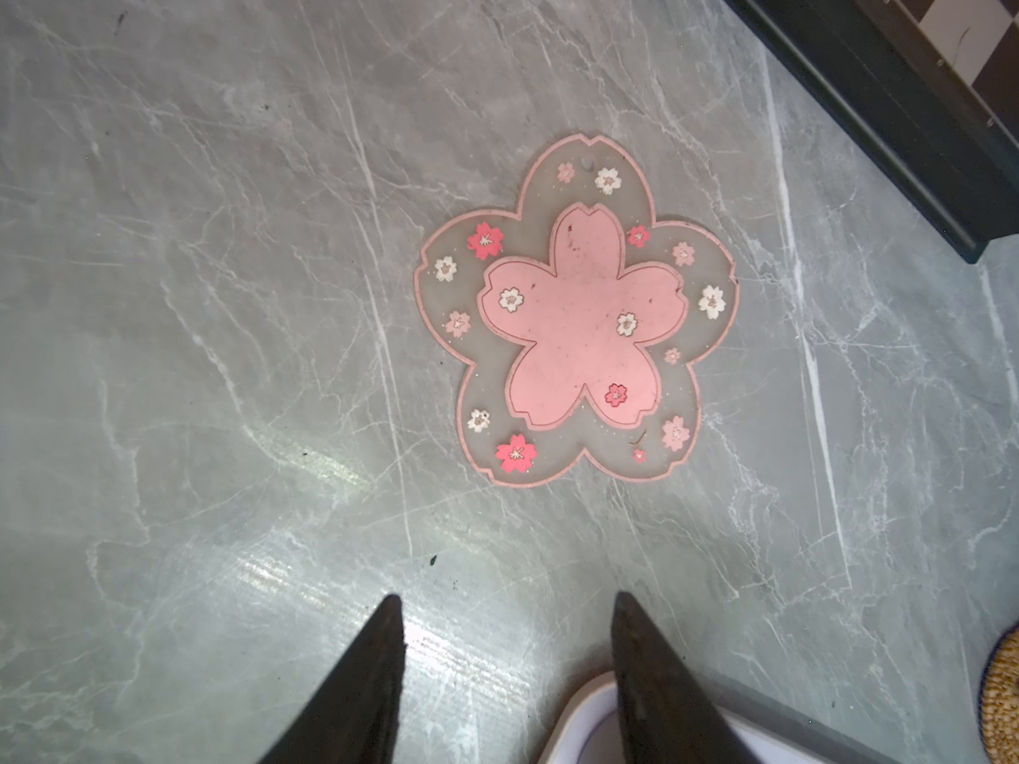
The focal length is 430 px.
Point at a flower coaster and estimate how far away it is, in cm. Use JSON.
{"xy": [581, 300], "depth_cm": 20.1}
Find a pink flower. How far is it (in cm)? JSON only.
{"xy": [488, 240], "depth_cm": 19.1}
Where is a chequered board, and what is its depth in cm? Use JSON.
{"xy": [1014, 49], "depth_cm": 18.9}
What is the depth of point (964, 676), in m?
0.251
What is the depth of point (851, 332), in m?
0.227
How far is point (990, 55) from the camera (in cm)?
18.7
